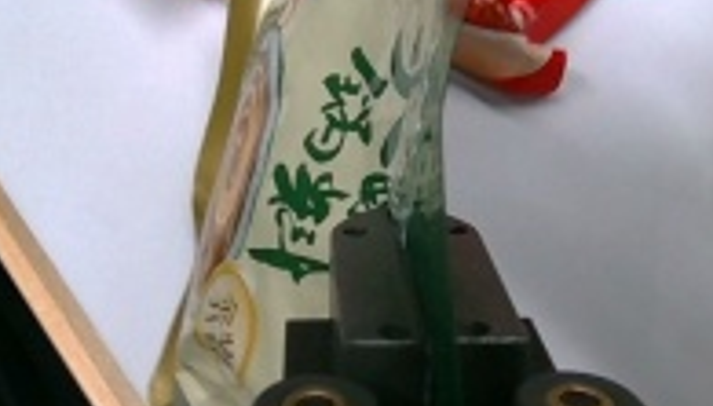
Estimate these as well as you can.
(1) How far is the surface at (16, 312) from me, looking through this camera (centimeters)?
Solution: About 29.4 centimeters.
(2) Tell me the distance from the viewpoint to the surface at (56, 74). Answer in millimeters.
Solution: About 269 millimeters.
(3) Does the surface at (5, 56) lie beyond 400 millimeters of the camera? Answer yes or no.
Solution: No.
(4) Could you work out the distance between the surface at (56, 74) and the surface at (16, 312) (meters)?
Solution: About 0.092 meters.
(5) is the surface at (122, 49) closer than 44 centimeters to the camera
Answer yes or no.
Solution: Yes.
